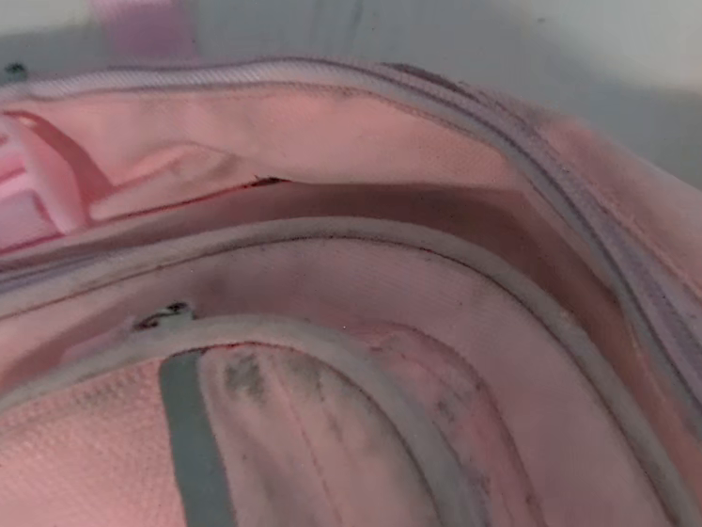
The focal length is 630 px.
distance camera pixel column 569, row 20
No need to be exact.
~18 centimeters
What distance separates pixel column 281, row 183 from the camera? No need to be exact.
~17 centimeters
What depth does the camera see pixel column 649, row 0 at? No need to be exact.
~17 centimeters
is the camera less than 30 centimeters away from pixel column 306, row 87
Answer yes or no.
yes
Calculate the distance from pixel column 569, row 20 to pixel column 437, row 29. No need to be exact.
~4 centimeters
